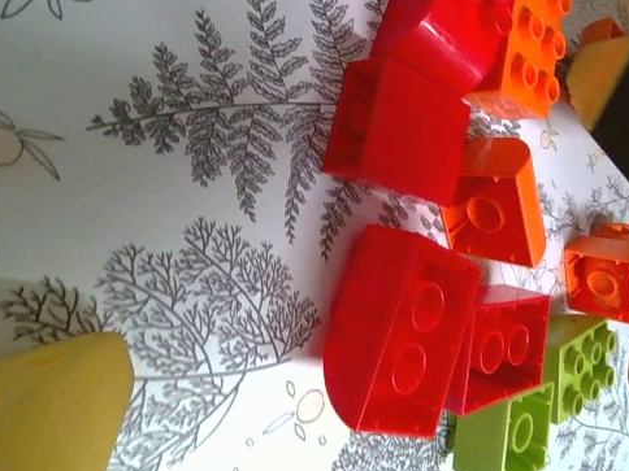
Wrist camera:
[request] Cropping away the upper part of the picture bit by bit, which of the red lego at (408,289) or the orange lego at (494,217) is the last to remain?
[reply] the red lego
[request] Which way should the camera pan to push the orange lego at (494,217) out of the frame as quickly as possible: right or left?
[reply] left
